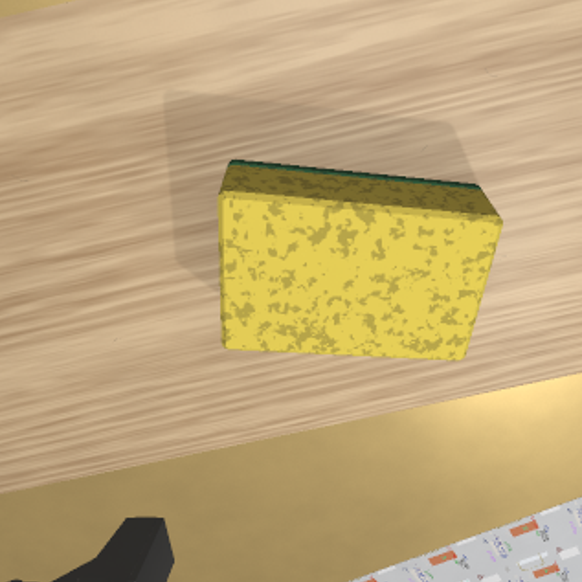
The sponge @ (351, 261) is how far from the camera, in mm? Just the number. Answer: 221
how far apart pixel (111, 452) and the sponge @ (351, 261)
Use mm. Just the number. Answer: 190
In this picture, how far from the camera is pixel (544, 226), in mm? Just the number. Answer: 251
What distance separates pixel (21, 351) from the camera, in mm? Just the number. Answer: 292
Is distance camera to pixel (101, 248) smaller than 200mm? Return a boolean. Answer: False
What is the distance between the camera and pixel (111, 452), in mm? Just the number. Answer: 326
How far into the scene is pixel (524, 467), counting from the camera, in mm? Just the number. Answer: 331
